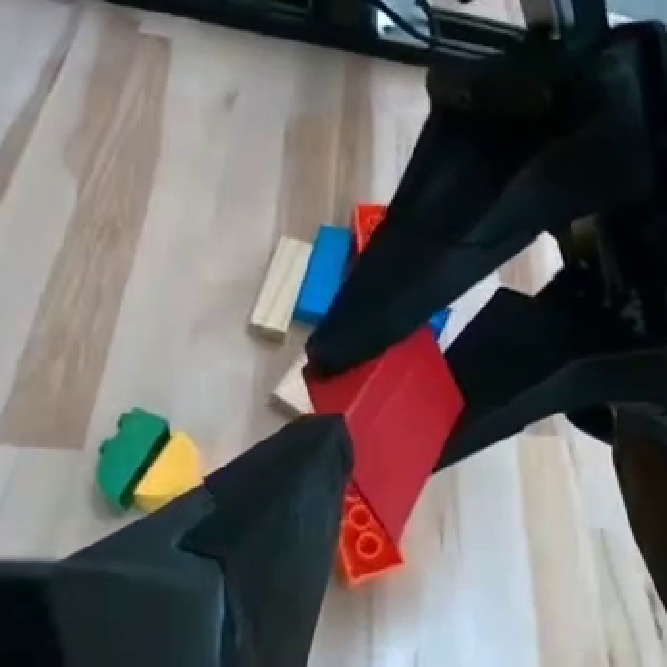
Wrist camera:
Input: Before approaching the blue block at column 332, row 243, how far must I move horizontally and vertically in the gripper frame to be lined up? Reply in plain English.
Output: Shift 8.1 centimetres left and 4.9 centimetres down.
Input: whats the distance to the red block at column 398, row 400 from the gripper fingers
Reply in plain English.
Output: 2.8 centimetres away.
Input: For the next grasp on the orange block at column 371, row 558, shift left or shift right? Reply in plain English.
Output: Left for the orange block at column 371, row 558.
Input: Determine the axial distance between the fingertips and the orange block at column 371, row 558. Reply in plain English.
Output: Still 17.8 centimetres.
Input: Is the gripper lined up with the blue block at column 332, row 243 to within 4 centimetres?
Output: No
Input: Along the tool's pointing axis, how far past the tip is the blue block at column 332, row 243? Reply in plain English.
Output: Around 34.8 centimetres forward.
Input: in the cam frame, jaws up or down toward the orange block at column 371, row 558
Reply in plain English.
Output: Move the hand down.
